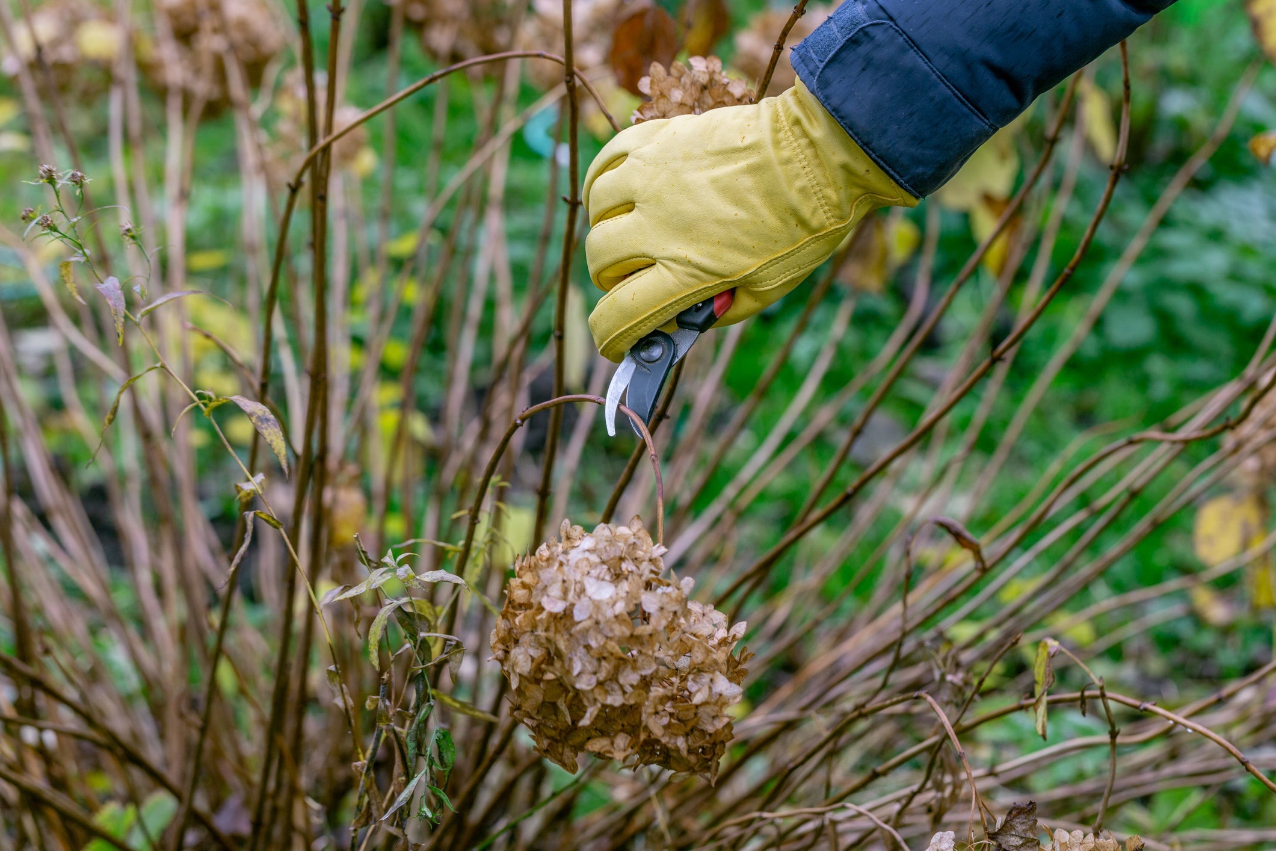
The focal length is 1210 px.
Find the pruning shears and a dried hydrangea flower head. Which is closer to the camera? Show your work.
Pruning shears: pixel (660, 360), depth ≈ 67.0 cm
Dried hydrangea flower head: pixel (616, 655), depth ≈ 53.4 cm
Compare the depths: 53.4 < 67.0
Closer to the camera: dried hydrangea flower head
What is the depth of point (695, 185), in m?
0.66
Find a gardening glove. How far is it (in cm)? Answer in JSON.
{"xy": [720, 210], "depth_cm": 65.9}
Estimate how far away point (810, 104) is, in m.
0.67
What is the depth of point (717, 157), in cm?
66.2
